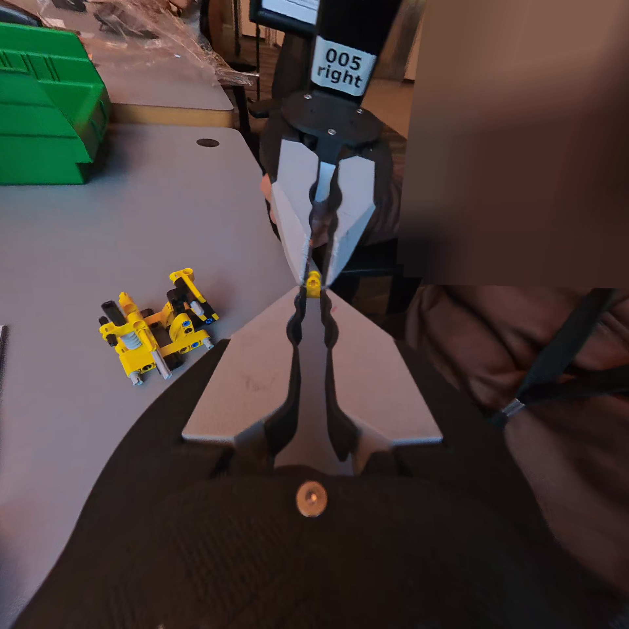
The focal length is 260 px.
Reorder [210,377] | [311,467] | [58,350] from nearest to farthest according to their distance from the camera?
1. [210,377]
2. [311,467]
3. [58,350]

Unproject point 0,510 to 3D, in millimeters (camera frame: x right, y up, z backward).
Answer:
(-150, -94, -126)

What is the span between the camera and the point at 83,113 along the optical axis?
31.2 cm

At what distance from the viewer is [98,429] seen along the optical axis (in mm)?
153

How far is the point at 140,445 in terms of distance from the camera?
6.2 centimetres

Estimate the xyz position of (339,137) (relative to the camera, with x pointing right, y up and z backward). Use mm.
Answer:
(17, 120, -179)

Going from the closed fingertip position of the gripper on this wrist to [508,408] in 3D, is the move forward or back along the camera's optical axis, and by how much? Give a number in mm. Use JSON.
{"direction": "forward", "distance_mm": 51}

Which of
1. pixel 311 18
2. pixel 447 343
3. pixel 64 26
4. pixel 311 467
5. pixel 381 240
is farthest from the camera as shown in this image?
pixel 64 26

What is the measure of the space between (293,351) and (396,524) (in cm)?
5.6

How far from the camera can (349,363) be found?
3.35 inches

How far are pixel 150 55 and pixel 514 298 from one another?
814mm

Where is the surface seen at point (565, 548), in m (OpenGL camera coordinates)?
(0.171, -0.160, -0.180)

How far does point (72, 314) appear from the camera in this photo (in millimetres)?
198

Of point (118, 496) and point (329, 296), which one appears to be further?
point (329, 296)

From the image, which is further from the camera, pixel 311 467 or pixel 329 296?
pixel 311 467

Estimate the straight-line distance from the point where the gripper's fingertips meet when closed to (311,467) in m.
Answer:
0.106

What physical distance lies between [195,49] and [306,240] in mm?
633

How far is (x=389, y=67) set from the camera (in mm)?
4425

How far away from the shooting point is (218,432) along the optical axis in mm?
65

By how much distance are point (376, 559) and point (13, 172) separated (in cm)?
44.4

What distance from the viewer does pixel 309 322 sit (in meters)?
0.228

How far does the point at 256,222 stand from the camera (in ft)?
1.015

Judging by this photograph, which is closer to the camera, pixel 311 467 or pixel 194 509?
pixel 194 509

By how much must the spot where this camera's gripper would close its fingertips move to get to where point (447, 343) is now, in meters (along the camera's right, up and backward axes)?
(0.131, -0.044, -0.107)

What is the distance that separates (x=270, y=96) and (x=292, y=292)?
3.989 m

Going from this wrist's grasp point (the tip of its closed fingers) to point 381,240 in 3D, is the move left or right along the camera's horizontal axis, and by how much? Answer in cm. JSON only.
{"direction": "right", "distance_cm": 9.4}

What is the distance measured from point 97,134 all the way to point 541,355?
507 mm
